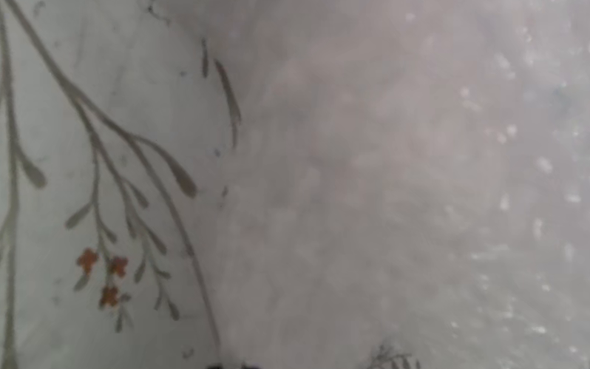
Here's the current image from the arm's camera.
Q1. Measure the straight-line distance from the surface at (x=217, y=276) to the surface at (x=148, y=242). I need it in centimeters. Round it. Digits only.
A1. 2

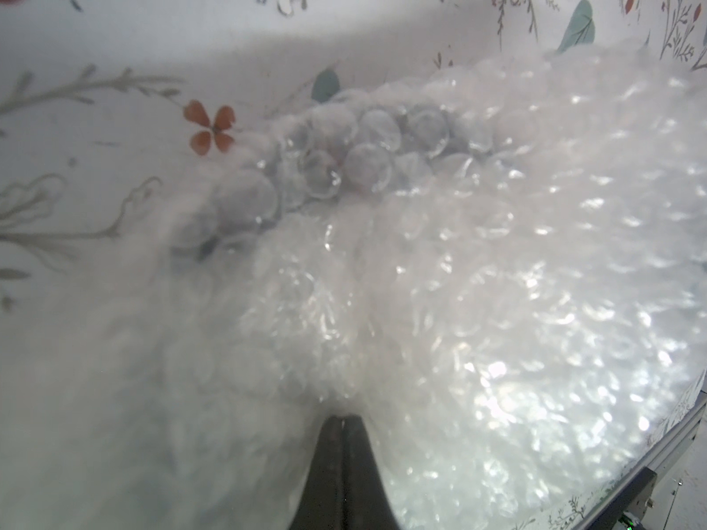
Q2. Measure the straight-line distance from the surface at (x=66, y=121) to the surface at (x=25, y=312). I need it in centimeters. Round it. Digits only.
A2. 4

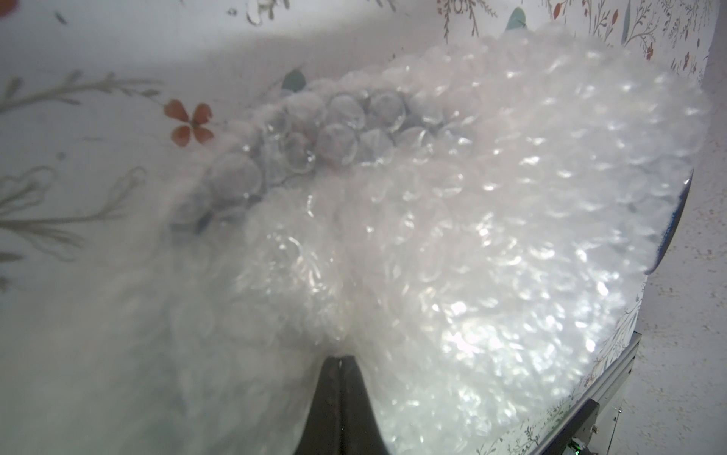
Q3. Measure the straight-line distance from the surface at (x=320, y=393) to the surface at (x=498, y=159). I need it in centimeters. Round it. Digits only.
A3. 8

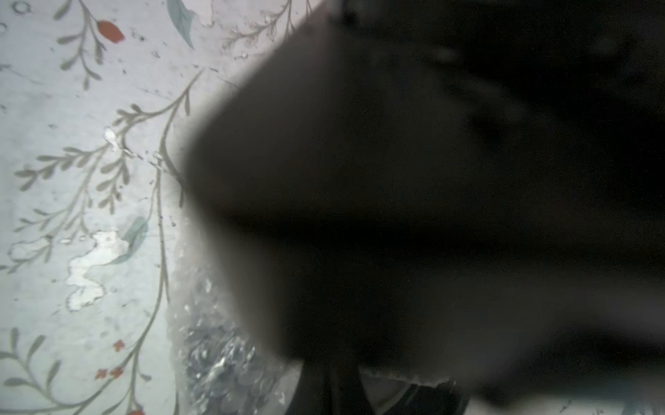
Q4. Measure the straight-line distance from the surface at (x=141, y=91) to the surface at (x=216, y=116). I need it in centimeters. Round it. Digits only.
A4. 3

